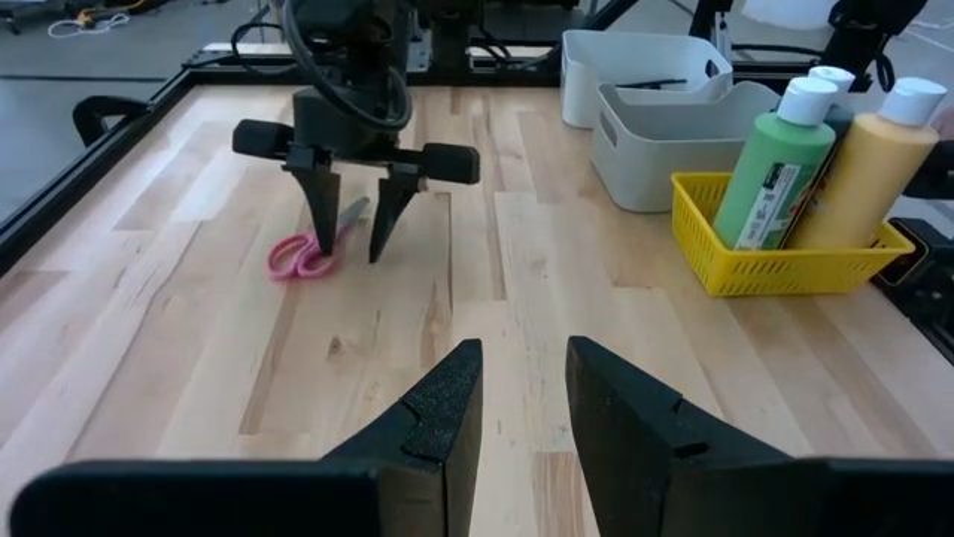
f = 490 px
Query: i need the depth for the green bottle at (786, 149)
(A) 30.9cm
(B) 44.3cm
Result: (A) 30.9cm
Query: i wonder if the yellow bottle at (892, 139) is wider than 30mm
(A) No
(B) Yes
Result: (B) Yes
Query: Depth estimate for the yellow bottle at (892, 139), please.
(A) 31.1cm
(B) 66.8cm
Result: (A) 31.1cm
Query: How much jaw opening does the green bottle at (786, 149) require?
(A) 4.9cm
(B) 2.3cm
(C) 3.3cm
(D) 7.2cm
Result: (A) 4.9cm
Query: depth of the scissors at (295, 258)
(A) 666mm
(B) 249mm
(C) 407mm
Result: (C) 407mm
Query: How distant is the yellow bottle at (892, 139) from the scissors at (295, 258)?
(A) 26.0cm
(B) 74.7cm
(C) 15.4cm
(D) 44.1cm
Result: (D) 44.1cm
